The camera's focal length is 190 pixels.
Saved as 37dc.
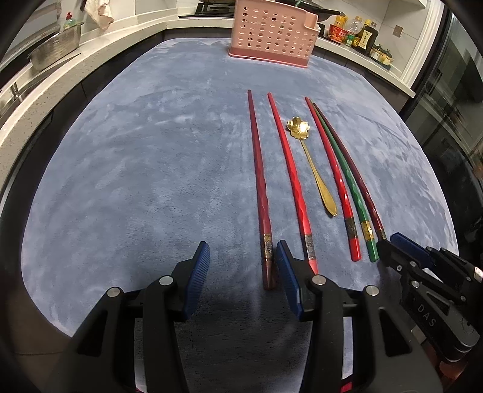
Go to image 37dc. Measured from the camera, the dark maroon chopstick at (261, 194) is 6.0 inches away.
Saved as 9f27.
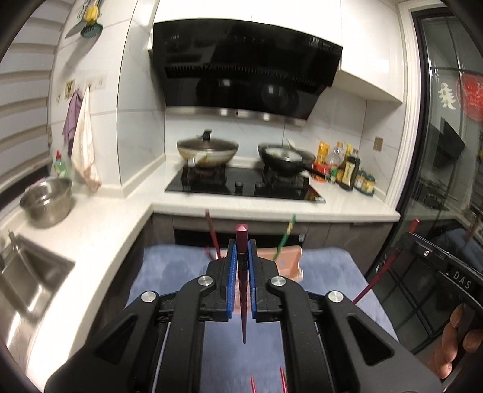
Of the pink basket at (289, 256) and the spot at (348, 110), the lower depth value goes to the pink basket at (289, 256).
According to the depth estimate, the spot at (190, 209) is 27.6 inches from the camera.
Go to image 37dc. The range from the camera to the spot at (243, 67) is 11.2 inches.
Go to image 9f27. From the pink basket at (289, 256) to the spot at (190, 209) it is 17.3 inches.
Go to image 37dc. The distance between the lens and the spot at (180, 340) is 3.6 inches.
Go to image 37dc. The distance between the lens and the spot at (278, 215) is 5.7 inches.
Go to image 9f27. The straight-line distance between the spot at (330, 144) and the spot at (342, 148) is 4.3 inches.
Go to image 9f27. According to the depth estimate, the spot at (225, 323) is 13.7 inches from the camera.
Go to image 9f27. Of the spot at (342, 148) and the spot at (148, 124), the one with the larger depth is the spot at (342, 148).
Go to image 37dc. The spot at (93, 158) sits 5.9 inches from the camera.
